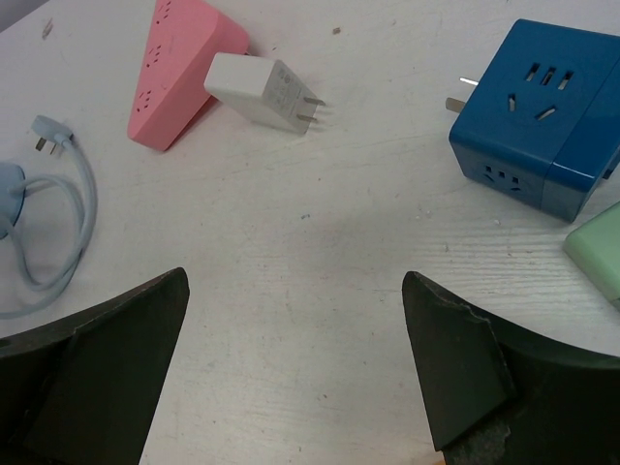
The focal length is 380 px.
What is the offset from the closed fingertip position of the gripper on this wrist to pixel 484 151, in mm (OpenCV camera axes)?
(80, -53, 10)

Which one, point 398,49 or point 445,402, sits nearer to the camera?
point 445,402

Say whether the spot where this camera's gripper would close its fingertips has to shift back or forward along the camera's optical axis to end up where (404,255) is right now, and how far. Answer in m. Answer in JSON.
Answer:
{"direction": "forward", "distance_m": 0.075}

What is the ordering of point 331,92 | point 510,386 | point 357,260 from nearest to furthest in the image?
point 510,386, point 357,260, point 331,92

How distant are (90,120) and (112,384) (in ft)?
1.372

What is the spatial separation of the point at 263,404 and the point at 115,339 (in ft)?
0.583

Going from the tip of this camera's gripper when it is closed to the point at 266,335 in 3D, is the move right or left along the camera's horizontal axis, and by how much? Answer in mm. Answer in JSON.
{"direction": "left", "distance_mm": 23}

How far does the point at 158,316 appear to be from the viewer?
4.83 inches

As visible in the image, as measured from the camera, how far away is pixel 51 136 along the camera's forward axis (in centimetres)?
41.2

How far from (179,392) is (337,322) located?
144 mm

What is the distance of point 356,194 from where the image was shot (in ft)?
0.810

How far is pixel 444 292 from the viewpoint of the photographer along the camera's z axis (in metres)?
0.119

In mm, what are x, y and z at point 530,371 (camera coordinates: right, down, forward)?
(37, 23, 64)

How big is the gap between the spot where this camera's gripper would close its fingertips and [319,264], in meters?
0.102

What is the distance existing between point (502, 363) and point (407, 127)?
0.191m

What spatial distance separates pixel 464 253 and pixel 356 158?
0.092 metres

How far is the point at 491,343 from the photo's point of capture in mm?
80

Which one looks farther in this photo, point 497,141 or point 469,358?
point 497,141

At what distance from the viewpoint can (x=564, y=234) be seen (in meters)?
0.187

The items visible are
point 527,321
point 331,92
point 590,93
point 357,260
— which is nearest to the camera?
point 590,93

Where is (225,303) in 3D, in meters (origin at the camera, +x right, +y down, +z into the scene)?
(-0.063, 0.049, 0.282)

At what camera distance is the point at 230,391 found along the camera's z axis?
0.266 m

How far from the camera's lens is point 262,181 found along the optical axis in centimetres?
28.7

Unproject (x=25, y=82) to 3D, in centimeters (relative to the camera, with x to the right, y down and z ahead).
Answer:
(-39.8, -21.7, 52.5)

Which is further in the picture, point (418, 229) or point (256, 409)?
point (256, 409)

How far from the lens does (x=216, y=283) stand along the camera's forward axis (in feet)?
0.951

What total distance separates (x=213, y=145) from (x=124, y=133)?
13.1cm
